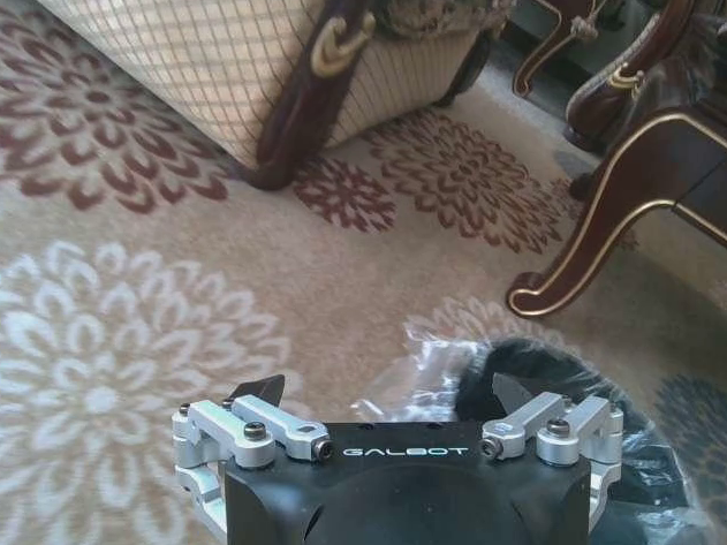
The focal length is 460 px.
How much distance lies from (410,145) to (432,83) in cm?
16.9

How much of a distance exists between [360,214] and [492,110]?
97.7cm

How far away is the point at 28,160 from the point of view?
63.7 cm

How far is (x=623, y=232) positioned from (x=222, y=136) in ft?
2.09

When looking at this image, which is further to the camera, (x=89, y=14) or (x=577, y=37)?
(x=577, y=37)

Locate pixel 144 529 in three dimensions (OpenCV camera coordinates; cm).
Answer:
(-19.9, 23.4, 40.9)

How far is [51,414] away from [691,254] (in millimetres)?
1709

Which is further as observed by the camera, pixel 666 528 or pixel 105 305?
pixel 105 305

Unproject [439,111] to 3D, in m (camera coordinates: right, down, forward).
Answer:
(0.232, -0.490, 1.380)

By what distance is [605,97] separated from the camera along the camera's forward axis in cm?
161.3

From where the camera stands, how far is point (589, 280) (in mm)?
761

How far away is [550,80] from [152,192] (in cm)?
212.0

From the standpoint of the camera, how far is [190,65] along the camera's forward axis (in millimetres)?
674

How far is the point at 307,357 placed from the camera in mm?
603

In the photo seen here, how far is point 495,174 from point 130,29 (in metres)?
0.91

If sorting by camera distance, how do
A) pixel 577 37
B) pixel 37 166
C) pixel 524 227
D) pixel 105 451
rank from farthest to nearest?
pixel 577 37, pixel 524 227, pixel 37 166, pixel 105 451

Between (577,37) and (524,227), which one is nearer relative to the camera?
(524,227)

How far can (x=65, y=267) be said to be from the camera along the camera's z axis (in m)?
0.55

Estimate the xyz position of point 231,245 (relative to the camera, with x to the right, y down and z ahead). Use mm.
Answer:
(-198, -40, 683)

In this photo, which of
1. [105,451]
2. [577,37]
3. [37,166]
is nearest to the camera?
[105,451]

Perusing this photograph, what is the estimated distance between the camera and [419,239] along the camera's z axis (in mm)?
893

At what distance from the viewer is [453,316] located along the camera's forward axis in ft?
2.55

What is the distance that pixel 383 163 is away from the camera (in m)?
1.03
